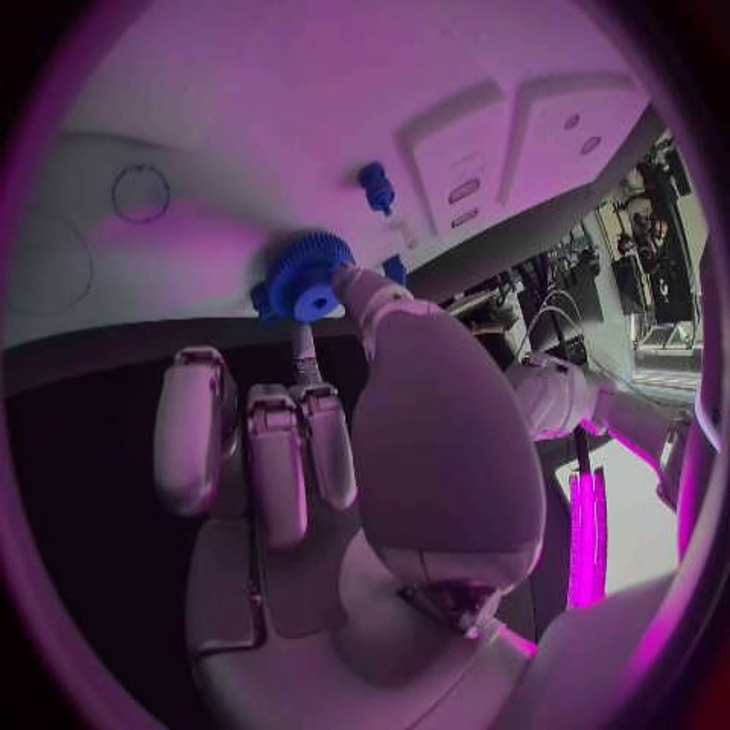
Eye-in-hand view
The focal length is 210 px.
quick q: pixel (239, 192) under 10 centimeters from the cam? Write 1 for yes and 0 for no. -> 1
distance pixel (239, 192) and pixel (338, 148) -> 4.3 centimeters
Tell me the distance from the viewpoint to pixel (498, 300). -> I'd say 130.3 centimeters.
